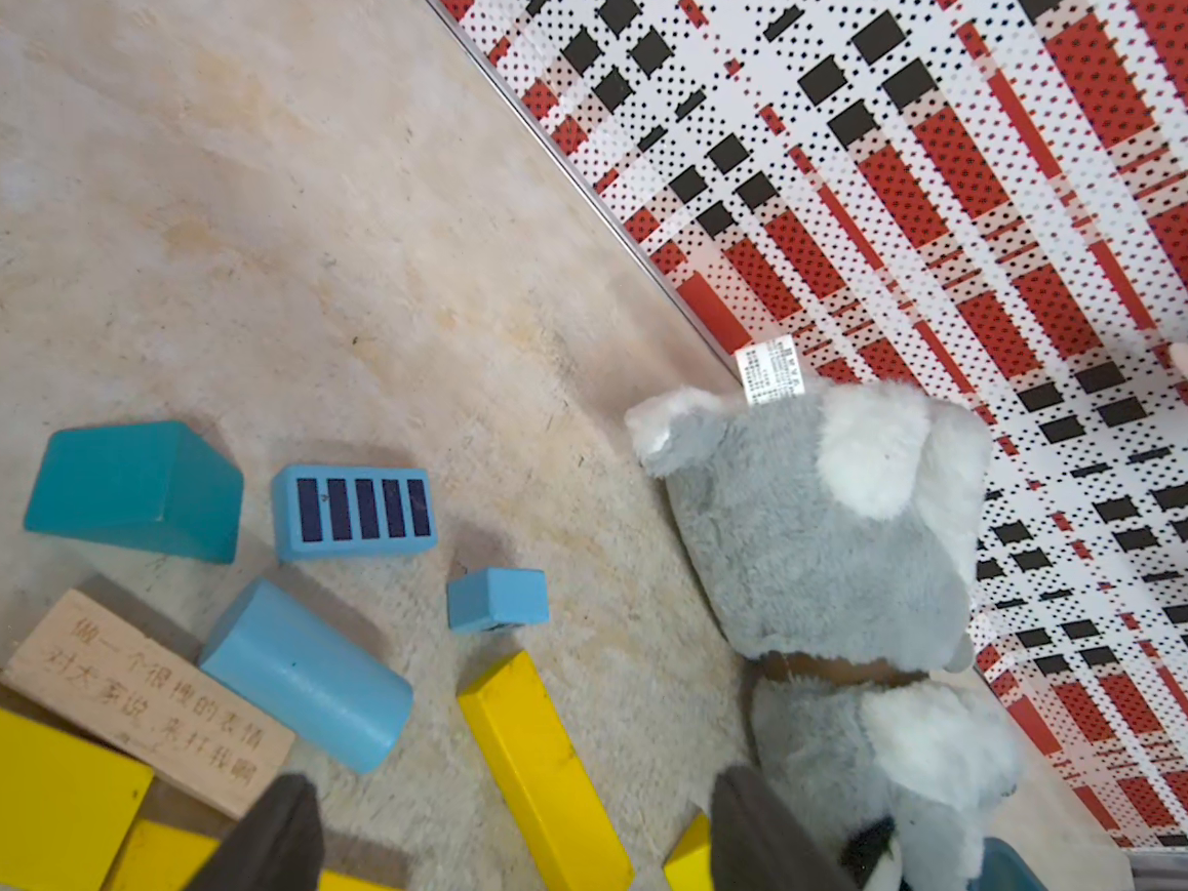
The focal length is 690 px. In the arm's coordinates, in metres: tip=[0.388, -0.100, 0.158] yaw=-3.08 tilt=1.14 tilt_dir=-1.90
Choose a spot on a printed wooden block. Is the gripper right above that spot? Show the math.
Printed wooden block: pixel (145, 702)
Spot straight below the gripper: (178, 830)
Gap right in the image ≈ -0.019 m
Gap up in the image ≈ 0.028 m
Image right, in the arm's axes = (cos(yaw), sin(yaw)) = (cos(-3.08), sin(-3.08)) = (-0.998, -0.062)
Image up, in the arm's axes = (-sin(yaw), cos(yaw)) = (0.062, -0.998)
Move = gap right × image right + gap up × image up = -0.019 × (-0.998, -0.062) + 0.028 × (0.062, -0.998) = (0.021, -0.027) m
Target = tip + move = (0.388, -0.100) + (0.021, -0.027) = (0.409, -0.127) m
Length of the move = √(0.021² + (-0.027)²) = 0.034 m
Lined up (within 0.02 m)? 0.034 ≥ 0.02, so no
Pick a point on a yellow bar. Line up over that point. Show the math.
Yellow bar: pixel (528, 743)
Spot straight below the gripper: (178, 830)
Gap right in the image ≈ 0.114 m
Gap up in the image ≈ 0.027 m
Image right, in the arm's axes = (cos(yaw), sin(yaw)) = (cos(-3.08), sin(-3.08)) = (-0.998, -0.062)
Image up, in the arm's axes = (-sin(yaw), cos(yaw)) = (0.062, -0.998)
Move = gap right × image right + gap up × image up = 0.114 × (-0.998, -0.062) + 0.027 × (0.062, -0.998) = (-0.112, -0.034) m
Target = tip + move = (0.388, -0.100) + (-0.112, -0.034) = (0.276, -0.134) m
Length of the move = √((-0.112)² + (-0.034)²) = 0.117 m
Lined up before moving (within 0.02 m)? 0.117 ≥ 0.02, so no
